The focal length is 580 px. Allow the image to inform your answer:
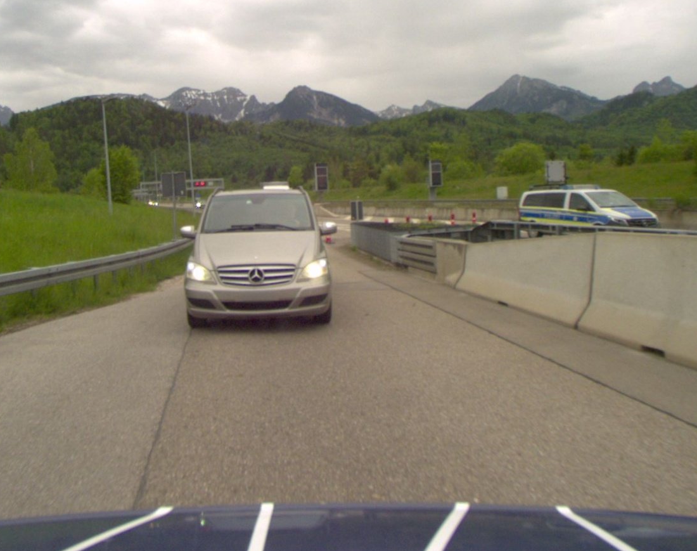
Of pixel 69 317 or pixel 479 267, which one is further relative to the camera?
pixel 479 267

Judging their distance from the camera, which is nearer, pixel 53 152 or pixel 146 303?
pixel 146 303

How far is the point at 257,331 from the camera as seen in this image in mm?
7829

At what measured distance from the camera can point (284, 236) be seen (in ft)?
24.5

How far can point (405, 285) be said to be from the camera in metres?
12.4

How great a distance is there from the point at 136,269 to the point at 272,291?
19.7 feet

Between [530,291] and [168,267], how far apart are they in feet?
28.7

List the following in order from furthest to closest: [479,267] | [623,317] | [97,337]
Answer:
1. [479,267]
2. [97,337]
3. [623,317]

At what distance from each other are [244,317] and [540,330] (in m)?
3.81

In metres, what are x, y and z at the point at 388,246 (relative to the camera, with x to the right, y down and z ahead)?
(0.95, -0.83, 16.01)

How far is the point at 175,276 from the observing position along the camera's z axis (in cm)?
1425

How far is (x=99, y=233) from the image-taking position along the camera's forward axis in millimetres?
17861

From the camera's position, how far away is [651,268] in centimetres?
629

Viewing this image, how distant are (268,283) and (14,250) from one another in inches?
368

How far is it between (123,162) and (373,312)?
48.6 m

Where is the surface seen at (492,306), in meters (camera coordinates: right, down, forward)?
(2.10, 0.43, 9.34)

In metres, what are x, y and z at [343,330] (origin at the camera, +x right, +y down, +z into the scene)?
(-0.14, 0.71, 7.84)

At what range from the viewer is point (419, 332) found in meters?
7.83

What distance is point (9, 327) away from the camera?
8.14 metres

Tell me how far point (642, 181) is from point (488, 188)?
1968cm

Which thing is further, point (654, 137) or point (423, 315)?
point (654, 137)

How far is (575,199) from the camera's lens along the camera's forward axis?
21.4 metres

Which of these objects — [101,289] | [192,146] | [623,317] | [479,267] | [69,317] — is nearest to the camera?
[623,317]
